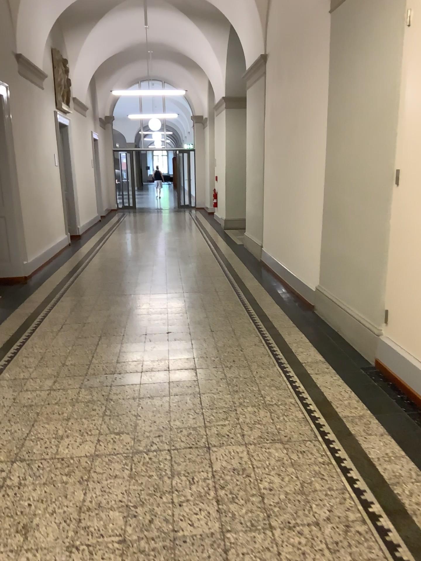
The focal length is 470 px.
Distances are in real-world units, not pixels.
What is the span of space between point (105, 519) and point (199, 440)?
27.4 inches

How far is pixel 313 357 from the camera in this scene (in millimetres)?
3645

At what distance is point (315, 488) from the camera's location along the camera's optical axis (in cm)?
216

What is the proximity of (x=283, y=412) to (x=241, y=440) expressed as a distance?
1.33 ft

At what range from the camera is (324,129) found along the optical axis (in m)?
4.42

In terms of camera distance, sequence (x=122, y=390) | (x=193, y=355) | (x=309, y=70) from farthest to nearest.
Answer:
(x=309, y=70) > (x=193, y=355) > (x=122, y=390)

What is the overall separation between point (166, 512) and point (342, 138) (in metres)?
3.29

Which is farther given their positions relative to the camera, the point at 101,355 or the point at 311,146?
the point at 311,146

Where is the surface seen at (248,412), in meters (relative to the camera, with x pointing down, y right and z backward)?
(0.81, 0.22, -2.84)

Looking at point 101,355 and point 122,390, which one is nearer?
point 122,390

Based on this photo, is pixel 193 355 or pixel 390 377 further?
pixel 193 355

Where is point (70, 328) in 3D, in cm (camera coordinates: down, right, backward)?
(47, -132, -436)

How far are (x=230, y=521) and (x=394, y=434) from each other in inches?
44.5

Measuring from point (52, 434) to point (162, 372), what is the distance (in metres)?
0.96

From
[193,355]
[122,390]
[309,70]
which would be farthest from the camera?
[309,70]

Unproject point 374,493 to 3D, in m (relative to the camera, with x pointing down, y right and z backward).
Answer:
(0.98, 0.75, -2.12)

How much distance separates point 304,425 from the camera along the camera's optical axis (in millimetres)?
2688

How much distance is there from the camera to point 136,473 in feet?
7.48

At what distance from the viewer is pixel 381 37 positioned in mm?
3217

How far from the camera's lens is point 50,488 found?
218cm

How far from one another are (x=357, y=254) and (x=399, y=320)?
0.76 meters

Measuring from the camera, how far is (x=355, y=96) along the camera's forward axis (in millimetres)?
3705

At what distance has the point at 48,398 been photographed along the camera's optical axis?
3029 mm
